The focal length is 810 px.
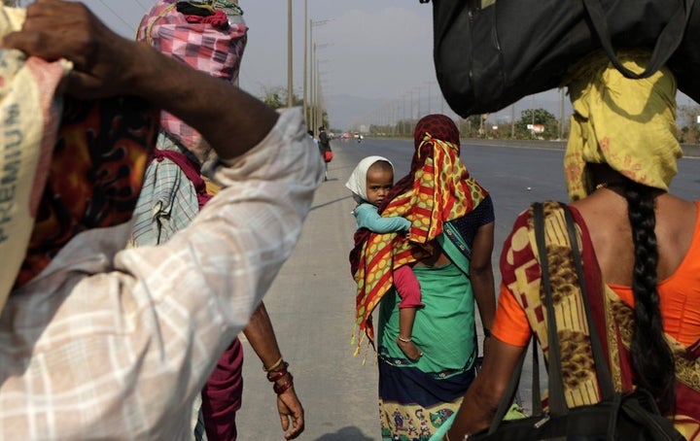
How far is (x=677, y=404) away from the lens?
1.96 metres

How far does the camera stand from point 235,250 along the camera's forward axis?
46.7 inches

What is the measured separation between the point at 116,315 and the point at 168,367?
99 mm

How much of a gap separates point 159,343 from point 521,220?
42.6 inches

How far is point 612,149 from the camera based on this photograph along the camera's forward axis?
1938 millimetres

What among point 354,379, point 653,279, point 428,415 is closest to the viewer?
point 653,279

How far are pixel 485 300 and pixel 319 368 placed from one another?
2.09 metres

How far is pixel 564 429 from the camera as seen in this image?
177 centimetres

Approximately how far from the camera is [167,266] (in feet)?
3.70

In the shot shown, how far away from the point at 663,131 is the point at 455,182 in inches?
70.8

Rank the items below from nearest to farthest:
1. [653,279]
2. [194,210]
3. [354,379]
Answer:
[653,279], [194,210], [354,379]

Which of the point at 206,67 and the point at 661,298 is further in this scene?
the point at 206,67

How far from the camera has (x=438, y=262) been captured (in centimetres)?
374

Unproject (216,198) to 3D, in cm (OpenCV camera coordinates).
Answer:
(-21, -3, 126)

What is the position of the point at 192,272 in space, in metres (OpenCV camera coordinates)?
(-0.22, 0.07, 1.13)

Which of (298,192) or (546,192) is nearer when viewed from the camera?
(298,192)

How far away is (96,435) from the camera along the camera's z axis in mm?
1044

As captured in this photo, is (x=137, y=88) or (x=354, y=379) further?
(x=354, y=379)

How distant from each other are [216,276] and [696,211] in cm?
134

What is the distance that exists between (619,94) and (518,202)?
13793 mm

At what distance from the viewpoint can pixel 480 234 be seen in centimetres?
375

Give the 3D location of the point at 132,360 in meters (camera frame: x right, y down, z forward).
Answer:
(-0.28, 0.18, 1.05)

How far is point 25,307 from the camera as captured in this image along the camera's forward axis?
1.06m
